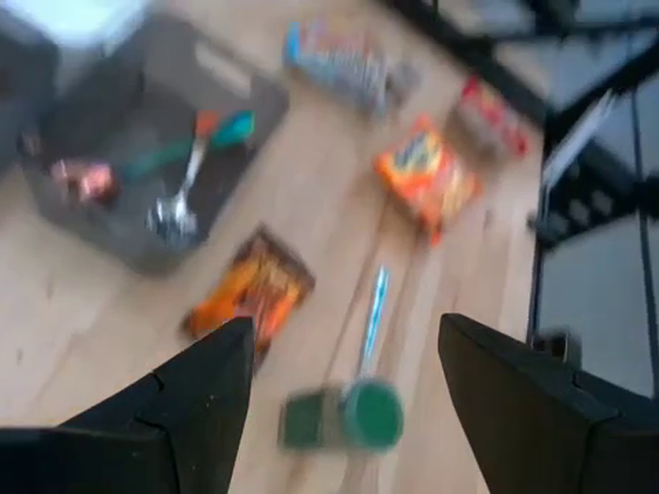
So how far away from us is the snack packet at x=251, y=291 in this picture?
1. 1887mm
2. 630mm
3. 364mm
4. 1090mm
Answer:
3
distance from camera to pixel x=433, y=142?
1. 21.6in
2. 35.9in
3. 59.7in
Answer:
1
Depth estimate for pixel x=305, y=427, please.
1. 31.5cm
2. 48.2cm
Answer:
1
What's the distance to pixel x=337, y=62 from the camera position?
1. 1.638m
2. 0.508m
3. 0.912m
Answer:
2
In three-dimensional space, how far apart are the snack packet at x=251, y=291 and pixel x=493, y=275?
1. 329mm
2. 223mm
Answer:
1
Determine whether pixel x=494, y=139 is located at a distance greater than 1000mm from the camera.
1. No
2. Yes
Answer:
1
